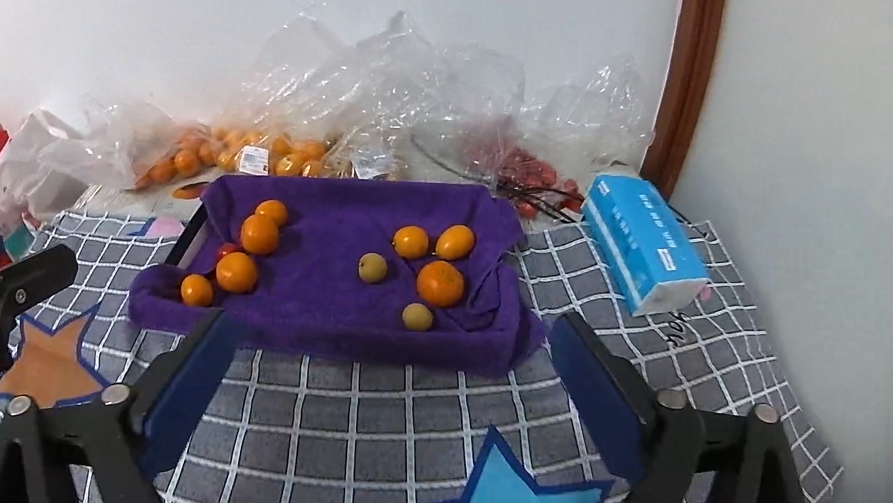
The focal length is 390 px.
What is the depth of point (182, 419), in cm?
7.2
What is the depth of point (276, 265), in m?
0.383
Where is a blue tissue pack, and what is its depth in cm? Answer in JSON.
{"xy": [659, 274], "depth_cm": 29.2}
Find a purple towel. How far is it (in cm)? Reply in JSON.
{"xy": [310, 303], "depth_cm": 34.8}
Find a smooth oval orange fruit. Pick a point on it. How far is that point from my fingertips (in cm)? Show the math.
Where the fingertips would meet: at (396, 312), depth ~ 12.9 cm
Smooth oval orange fruit: at (441, 283), depth ~ 33.5 cm
Forward = object depth - fingertip depth = 33.5 - 12.9 = 20.6 cm
Right of the fingertips ~ 4.0 cm
Down from the fingertips ~ 3.1 cm
Total distance = sqrt(forward**2 + right**2 + down**2) = sqrt(20.6**2 + 4.0**2 + 3.1**2) = 21.2 cm
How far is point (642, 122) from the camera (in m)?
0.434
